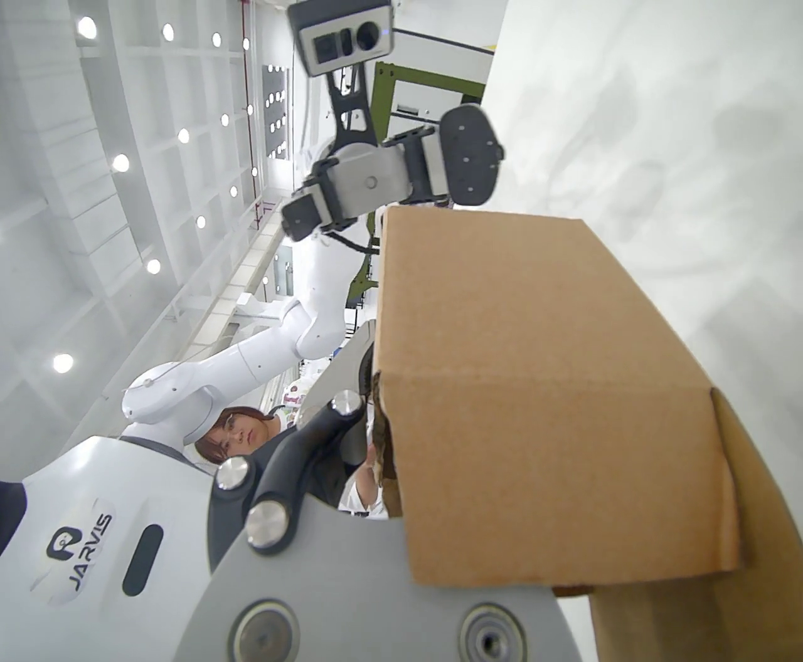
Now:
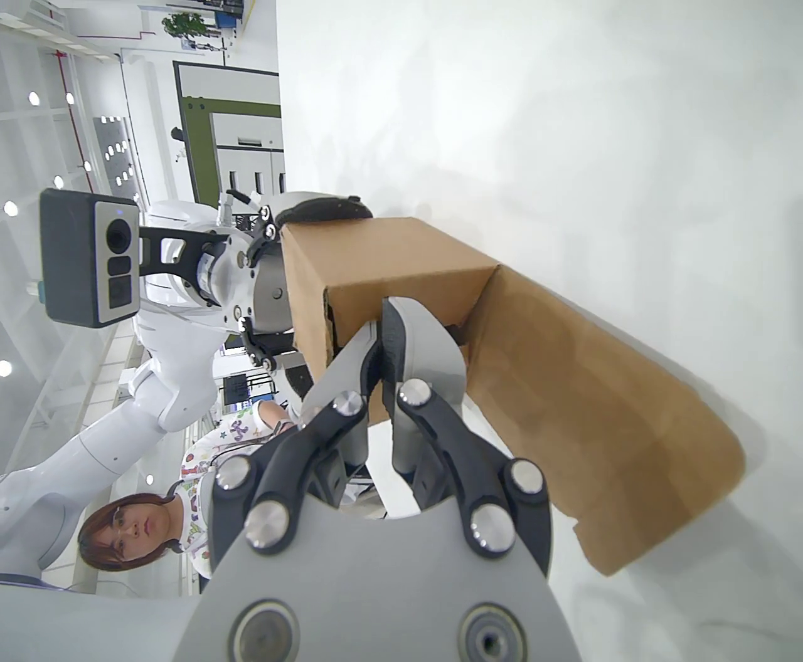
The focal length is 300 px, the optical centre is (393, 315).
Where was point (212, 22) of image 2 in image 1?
out of view
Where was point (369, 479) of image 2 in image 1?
hidden
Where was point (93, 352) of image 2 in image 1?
[223, 272]
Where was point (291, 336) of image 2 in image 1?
hidden
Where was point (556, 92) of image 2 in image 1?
out of view
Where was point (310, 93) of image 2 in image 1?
[546, 83]
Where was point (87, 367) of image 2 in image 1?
[216, 282]
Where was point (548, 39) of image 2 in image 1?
out of view
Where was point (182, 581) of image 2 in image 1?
hidden
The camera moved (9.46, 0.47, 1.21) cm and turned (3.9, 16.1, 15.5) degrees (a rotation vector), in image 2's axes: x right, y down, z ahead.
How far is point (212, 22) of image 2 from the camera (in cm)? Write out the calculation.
In image 1: out of view, so can't triangulate
Depth ≈ 385.2 cm
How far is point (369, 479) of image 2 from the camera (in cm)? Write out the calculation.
In image 1: hidden, so can't triangulate
Depth ≈ 80.6 cm
